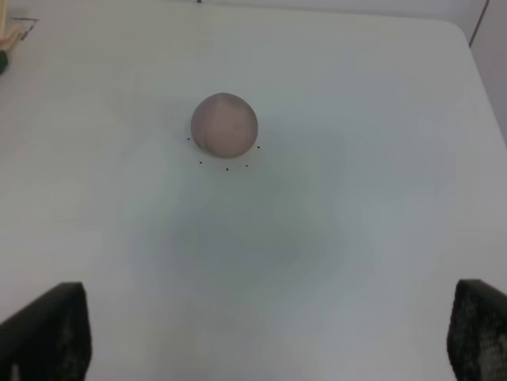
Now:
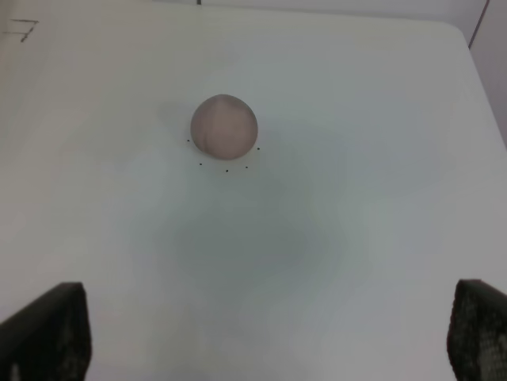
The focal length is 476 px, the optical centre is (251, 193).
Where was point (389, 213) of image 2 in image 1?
[389, 212]
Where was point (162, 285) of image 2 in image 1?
[162, 283]
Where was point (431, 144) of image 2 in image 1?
[431, 143]
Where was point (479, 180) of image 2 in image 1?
[480, 179]
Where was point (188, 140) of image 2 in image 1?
[189, 138]
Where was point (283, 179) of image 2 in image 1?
[283, 178]
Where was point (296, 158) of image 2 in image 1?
[296, 156]
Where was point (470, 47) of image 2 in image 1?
[470, 46]
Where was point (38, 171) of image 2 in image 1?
[38, 169]
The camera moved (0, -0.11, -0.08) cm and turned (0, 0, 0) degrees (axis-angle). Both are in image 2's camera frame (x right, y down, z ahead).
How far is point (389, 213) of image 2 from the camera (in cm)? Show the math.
Match in image 1: (389, 212)
Lens distortion: small
With the camera's turn undone = (389, 212) rotated by (0, 0, 0) degrees = (389, 212)
Shift in y = 212 - 213 = -1 px, too small to triangulate
Estimated depth ~ 45.6 cm
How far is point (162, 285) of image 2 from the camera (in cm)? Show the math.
Match in image 1: (162, 283)
Lens distortion: small
With the camera's turn undone = (162, 283) rotated by (0, 0, 0) degrees = (162, 283)
Shift in y = 283 - 285 = -2 px, too small to triangulate
Estimated depth ~ 40.7 cm
